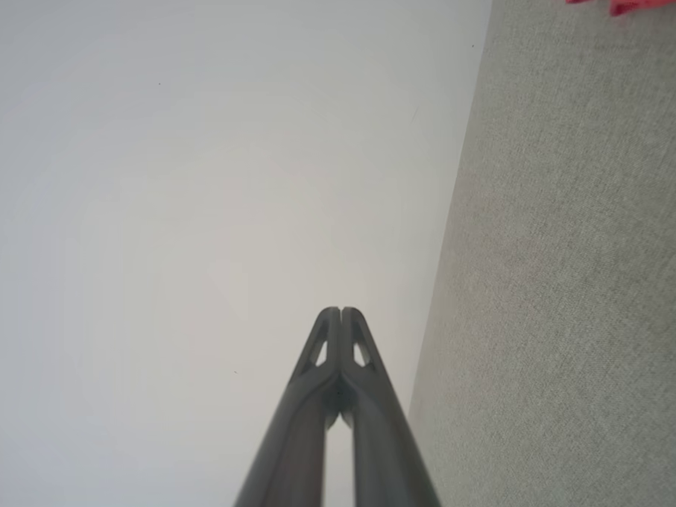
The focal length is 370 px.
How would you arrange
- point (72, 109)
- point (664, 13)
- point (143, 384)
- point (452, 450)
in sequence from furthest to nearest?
point (143, 384) > point (72, 109) > point (452, 450) > point (664, 13)

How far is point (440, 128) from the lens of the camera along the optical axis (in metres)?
0.524

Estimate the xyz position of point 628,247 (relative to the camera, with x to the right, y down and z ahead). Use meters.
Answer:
(0.117, -0.003, 0.146)

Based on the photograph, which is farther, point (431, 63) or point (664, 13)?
point (431, 63)

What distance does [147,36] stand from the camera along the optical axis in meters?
0.442

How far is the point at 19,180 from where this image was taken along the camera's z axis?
0.506 metres

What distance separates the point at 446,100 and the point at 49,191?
580mm

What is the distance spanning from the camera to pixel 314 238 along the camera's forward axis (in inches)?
23.08

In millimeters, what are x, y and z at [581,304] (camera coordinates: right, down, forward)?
(115, 24, 172)

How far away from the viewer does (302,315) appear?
2.124 feet

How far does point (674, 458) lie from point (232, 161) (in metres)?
0.524

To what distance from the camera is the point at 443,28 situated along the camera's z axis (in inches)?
18.40

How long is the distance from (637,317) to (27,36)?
2.105ft

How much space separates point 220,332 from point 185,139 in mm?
334

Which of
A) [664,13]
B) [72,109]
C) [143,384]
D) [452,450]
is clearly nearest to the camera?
[664,13]

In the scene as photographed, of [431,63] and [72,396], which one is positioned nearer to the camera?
[431,63]

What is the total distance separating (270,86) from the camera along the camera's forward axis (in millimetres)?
487

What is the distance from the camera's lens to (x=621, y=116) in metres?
0.150

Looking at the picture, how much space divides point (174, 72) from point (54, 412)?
2.258ft

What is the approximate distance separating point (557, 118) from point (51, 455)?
1023 mm

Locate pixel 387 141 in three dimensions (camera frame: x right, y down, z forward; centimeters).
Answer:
(7.0, -16.1, 52.9)

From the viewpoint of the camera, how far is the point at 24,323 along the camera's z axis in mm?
609

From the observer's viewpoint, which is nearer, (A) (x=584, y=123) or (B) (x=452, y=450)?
(A) (x=584, y=123)
